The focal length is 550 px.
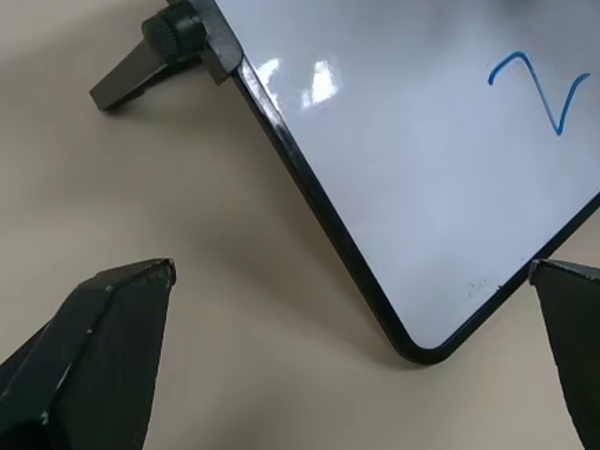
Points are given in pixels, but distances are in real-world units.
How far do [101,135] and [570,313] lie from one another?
188 mm

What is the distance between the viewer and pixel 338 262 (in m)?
0.192

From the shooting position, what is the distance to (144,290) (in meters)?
0.089

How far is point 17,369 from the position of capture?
0.211ft

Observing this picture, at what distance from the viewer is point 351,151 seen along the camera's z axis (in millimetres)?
163

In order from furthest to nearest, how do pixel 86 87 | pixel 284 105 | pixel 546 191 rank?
pixel 86 87, pixel 546 191, pixel 284 105

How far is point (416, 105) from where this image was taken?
0.175 m

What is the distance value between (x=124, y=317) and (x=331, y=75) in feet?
0.353

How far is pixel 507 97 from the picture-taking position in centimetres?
19.4

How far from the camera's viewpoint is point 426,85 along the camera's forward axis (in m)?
0.178

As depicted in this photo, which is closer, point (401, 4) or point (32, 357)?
point (32, 357)

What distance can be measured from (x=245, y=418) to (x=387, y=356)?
0.048 m

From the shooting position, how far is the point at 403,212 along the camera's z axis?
0.553ft

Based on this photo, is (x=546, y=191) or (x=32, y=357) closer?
(x=32, y=357)

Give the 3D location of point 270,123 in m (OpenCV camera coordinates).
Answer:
(-0.008, -0.028, 0.153)

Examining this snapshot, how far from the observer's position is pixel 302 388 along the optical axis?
6.49 inches

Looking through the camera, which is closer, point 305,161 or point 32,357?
point 32,357

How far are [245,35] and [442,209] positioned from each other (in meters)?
0.081

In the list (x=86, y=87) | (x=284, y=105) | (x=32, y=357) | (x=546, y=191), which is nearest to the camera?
(x=32, y=357)

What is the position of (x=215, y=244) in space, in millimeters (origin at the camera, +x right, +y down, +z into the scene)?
(-29, 7, 194)

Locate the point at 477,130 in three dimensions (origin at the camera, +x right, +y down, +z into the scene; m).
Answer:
(0.061, -0.032, 0.186)

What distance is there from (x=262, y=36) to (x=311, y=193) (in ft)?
0.151

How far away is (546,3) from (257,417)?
184 mm
